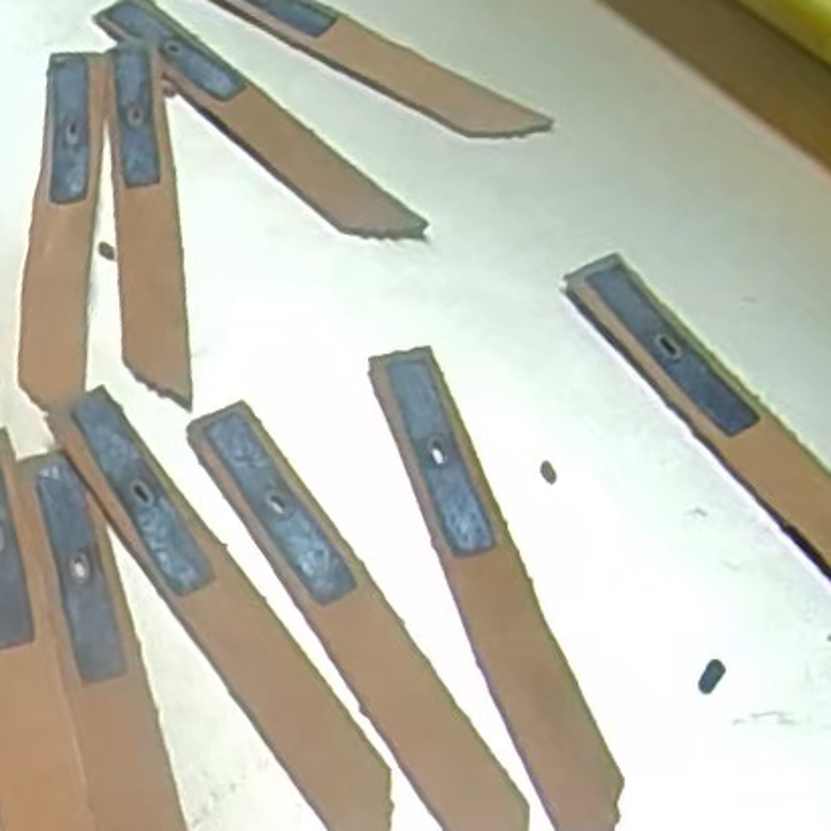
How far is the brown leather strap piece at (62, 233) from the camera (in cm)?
31.6
